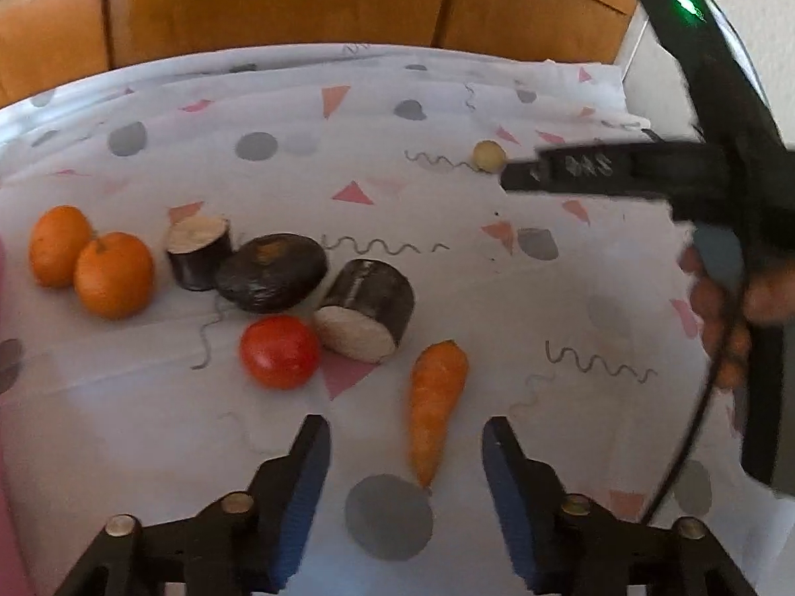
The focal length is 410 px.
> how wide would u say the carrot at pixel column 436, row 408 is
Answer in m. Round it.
0.02 meters
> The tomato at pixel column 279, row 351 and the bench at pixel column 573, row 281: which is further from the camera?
the bench
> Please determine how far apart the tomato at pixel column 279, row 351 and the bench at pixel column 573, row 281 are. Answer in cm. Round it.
17 centimeters
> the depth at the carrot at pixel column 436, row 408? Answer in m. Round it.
0.14 meters
